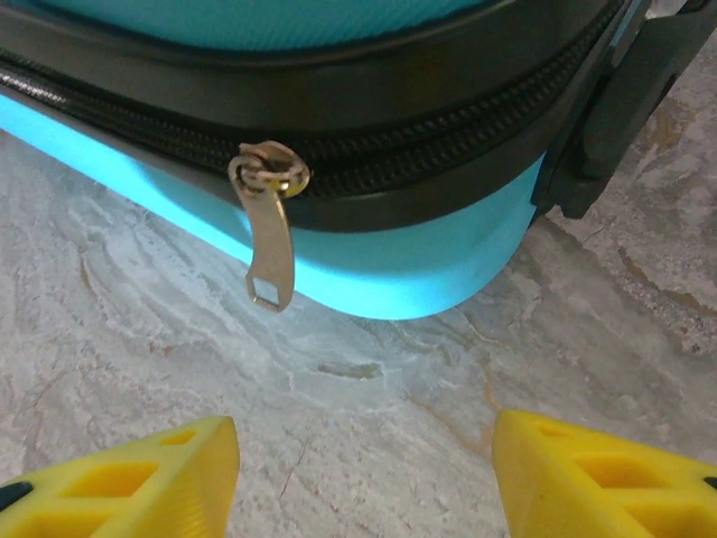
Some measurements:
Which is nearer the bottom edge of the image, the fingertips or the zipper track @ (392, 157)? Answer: the fingertips
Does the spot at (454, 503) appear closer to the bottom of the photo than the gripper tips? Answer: yes
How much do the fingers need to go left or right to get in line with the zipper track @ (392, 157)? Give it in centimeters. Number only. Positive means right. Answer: 0.4
